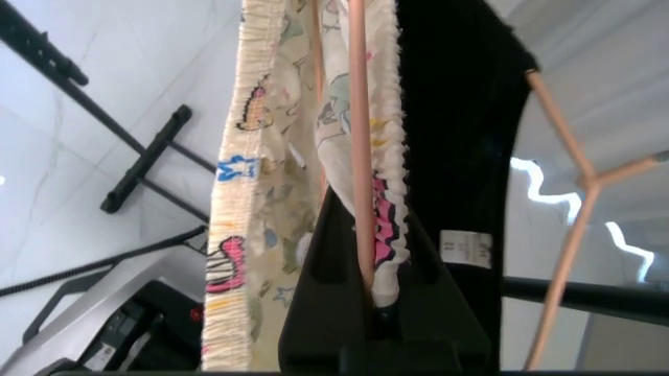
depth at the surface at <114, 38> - 44.1 inches
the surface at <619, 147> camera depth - 39.4 inches
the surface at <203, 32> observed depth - 46.9 inches
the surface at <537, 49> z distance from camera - 34.3 inches
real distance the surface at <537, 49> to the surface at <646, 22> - 8.5 inches
